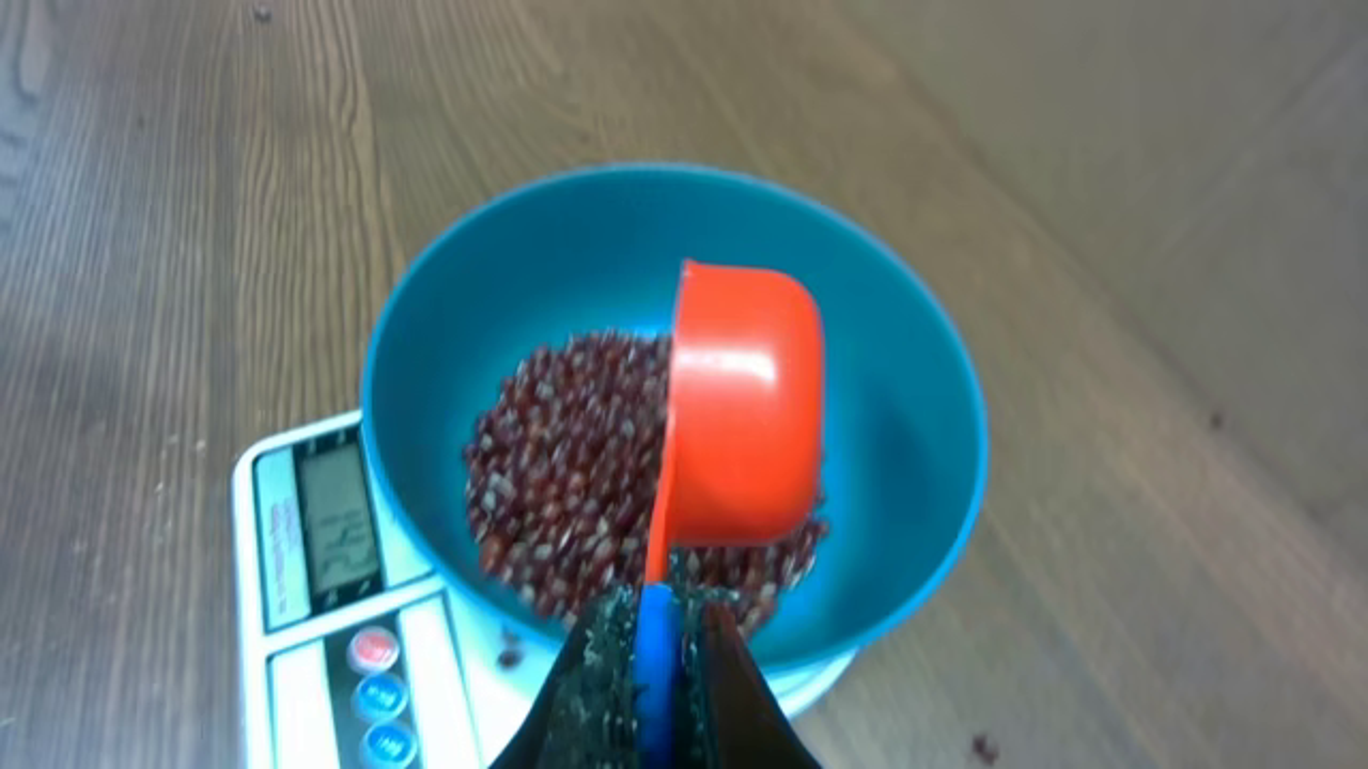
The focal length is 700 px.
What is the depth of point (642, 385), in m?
0.244
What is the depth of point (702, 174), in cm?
23.6
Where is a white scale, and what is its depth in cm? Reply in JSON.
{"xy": [377, 686], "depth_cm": 20.8}
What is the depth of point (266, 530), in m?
0.233
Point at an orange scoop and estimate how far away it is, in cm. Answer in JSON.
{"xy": [742, 424], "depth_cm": 13.0}
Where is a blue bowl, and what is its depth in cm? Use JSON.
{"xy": [552, 265], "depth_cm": 24.4}
